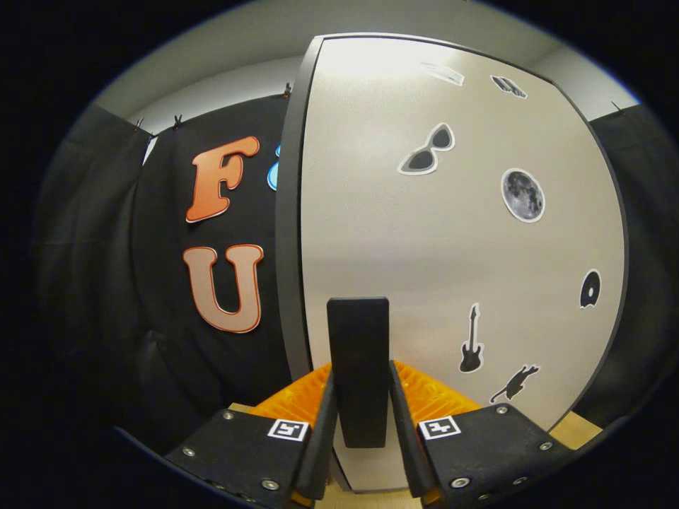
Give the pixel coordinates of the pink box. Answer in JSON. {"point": null}
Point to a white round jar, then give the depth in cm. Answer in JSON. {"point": null, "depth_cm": null}
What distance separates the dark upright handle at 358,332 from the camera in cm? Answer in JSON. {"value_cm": 11.5}
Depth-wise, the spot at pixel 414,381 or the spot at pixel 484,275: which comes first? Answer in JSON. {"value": "spot at pixel 414,381"}
